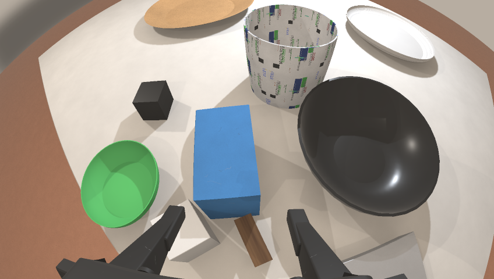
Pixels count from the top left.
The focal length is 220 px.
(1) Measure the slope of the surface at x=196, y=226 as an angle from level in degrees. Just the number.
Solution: 0
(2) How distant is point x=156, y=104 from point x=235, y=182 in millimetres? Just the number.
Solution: 168
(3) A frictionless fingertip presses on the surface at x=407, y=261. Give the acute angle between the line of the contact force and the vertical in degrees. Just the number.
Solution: 0
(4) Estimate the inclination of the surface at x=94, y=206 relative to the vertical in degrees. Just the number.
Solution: 39
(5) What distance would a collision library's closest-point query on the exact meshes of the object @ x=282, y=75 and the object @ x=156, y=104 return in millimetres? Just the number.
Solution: 116
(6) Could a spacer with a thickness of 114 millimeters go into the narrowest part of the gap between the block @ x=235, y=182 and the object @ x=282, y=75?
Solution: no
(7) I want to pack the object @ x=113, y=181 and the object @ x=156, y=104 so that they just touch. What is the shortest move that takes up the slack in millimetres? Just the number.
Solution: 55
